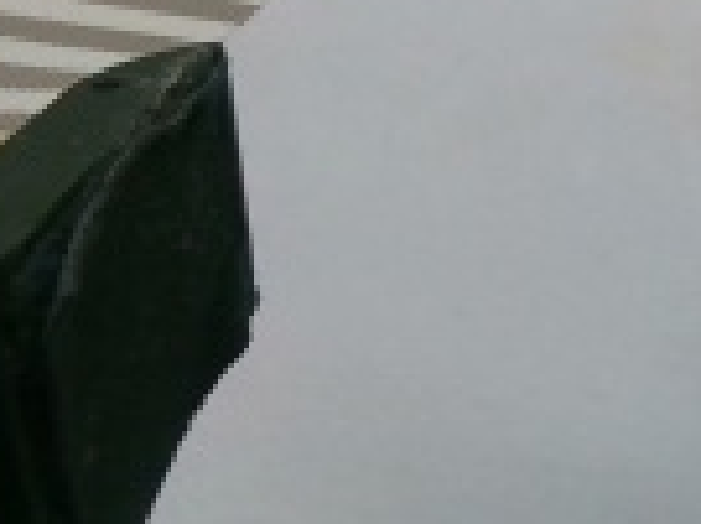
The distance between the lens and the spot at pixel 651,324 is 20.1 centimeters.
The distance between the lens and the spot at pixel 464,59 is 28.1 centimeters.
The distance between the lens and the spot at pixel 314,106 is 27.1 centimeters.
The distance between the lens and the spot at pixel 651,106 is 25.5 centimeters.
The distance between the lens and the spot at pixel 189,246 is 9.4 centimeters.
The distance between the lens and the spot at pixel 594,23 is 28.8 centimeters.
